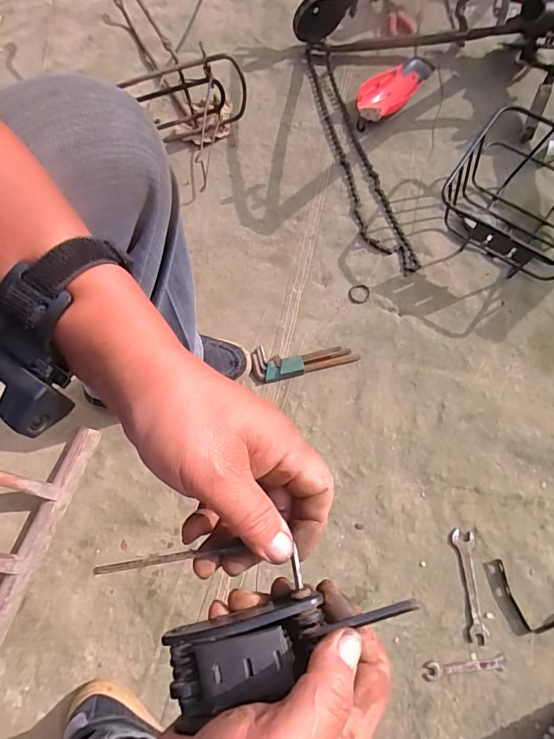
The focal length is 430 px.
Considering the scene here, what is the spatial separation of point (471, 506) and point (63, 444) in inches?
25.94

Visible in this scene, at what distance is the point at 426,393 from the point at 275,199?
0.45 metres

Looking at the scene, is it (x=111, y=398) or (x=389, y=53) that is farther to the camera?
(x=389, y=53)

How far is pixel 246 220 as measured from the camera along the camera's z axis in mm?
805

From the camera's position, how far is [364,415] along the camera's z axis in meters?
0.70

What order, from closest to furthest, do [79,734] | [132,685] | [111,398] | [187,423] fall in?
[187,423] → [111,398] → [79,734] → [132,685]

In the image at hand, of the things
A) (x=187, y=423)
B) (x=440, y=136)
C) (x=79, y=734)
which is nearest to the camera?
(x=187, y=423)

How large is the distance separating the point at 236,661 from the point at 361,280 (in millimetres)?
652

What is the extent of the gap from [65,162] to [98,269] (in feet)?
0.39

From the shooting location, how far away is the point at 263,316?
75.2 centimetres

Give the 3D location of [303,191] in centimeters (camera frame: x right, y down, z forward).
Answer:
(5.0, -33.5, 80.7)

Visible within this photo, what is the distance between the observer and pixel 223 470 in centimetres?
20.5

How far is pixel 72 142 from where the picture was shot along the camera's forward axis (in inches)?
11.38

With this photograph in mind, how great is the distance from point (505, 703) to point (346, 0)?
1.16m

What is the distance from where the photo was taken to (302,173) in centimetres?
81.7

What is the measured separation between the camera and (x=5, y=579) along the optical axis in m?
0.62

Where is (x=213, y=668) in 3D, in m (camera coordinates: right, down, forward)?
(-0.031, 0.145, 0.208)

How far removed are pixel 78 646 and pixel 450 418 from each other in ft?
2.17

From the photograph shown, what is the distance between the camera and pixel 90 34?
0.95m

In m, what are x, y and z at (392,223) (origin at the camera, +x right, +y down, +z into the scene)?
(0.209, -0.264, 0.777)

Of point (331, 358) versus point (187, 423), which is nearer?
point (187, 423)

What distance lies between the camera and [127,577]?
644 mm

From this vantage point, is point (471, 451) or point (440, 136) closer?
point (471, 451)
